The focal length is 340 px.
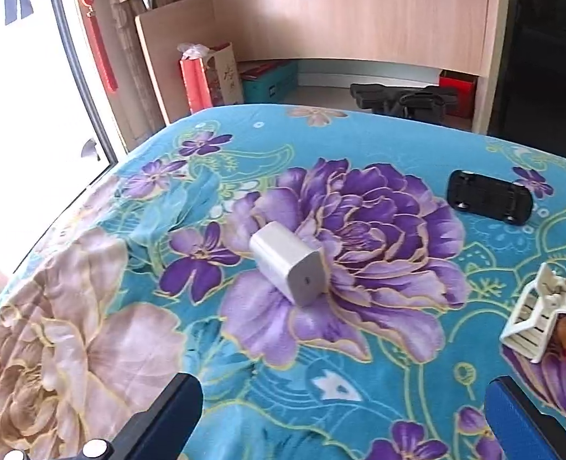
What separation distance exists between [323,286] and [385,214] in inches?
3.41

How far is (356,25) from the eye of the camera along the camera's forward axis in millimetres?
1181

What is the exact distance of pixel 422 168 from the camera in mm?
302

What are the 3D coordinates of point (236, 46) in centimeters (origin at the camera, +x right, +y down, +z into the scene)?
(-25.6, -89.1, 147.8)

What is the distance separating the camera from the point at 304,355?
0.627 feet

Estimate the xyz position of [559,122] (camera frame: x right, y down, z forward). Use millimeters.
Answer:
(937, -428, 863)

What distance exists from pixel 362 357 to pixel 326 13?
1.41 meters

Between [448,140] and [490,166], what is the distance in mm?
62

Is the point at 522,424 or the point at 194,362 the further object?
the point at 194,362

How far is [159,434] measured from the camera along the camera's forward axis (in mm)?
78

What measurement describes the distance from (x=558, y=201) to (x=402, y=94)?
2.876 ft

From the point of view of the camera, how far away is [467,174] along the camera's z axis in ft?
0.80

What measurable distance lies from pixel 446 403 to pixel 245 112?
1.380ft

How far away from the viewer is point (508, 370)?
156 millimetres

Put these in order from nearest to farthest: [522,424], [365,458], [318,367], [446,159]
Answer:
[522,424], [365,458], [318,367], [446,159]

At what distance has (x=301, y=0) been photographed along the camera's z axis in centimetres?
120.1

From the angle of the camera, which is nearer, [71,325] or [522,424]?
[522,424]

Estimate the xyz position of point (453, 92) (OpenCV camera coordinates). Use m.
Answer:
(0.619, -0.548, 1.106)

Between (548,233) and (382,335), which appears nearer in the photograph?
(382,335)

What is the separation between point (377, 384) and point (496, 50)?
88.4 centimetres

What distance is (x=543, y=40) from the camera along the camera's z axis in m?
0.73

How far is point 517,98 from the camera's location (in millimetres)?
912

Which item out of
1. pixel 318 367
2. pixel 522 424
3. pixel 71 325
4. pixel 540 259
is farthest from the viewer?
pixel 71 325
